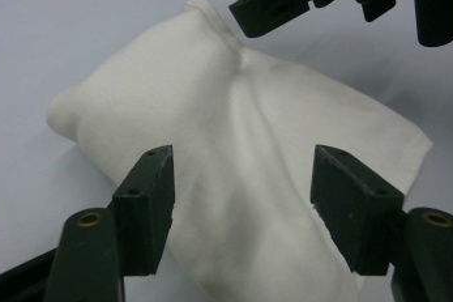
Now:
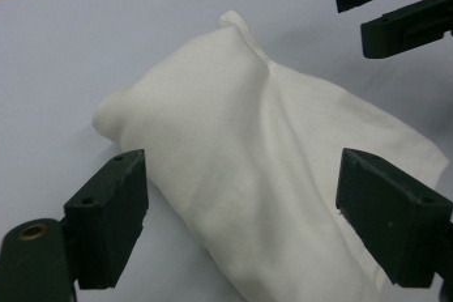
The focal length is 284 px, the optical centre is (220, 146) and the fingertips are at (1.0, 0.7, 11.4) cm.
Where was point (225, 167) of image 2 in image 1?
[186, 163]
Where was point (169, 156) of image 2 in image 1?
[125, 153]
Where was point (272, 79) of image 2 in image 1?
[243, 65]
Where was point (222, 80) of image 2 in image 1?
[183, 68]
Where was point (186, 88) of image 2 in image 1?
[143, 78]
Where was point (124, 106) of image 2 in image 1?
[77, 102]
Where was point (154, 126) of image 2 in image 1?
[109, 121]
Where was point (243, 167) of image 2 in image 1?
[207, 162]
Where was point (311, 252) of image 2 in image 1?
[283, 250]
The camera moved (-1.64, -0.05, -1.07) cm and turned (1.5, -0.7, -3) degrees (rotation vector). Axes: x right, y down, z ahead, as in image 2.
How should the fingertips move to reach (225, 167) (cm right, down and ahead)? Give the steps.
In image 1: (186, 163)
Lens distortion: small
With the camera's turn undone = (186, 163) rotated by (-1.5, 0.7, 3) degrees = (188, 169)
Parallax in x = 188 - 225 = -37 px
Pixels from centre = 188 - 220 = -32 px
Depth = (focal length * move right - pixels from centre * move ahead) / parallax = (284 * (-1.64) - (-32) * (-1.07)) / (-37) = (-465.76 - 34.24) / (-37) = -500 / (-37) = 13.5 cm
Right of the camera = (x - centre x) * depth / focal length = (225 - 220) * 13.5 / 284 = 0.2 cm
Down from the camera = (y - centre y) * depth / focal length = (167 - 146) * 13.5 / 284 = 1.0 cm
Offset = (right, down, depth) - fingertips = (0.2, 1.0, 13.5) - (1.0, 0.7, 11.4) = (-0.8, 0.3, 2.1) cm
Between the fingers? no
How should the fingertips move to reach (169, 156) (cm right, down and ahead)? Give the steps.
In image 1: (125, 153)
Lens distortion: small
With the camera's turn undone = (125, 153) rotated by (-1.5, 0.7, 3) degrees = (128, 156)
Parallax in x = 128 - 169 = -41 px
Pixels from centre = 128 - 220 = -92 px
Depth = (focal length * move right - pixels from centre * move ahead) / parallax = (284 * (-1.64) - (-92) * (-1.07)) / (-41) = (-465.76 - 98.44) / (-41) = -564.2 / (-41) = 13.8 cm
Right of the camera = (x - centre x) * depth / focal length = (169 - 220) * 13.8 / 284 = -2.5 cm
Down from the camera = (y - centre y) * depth / focal length = (156 - 146) * 13.8 / 284 = 0.5 cm
Offset = (right, down, depth) - fingertips = (-2.5, 0.5, 13.8) - (1.0, 0.7, 11.4) = (-3.5, -0.2, 2.4) cm
Between the fingers? no
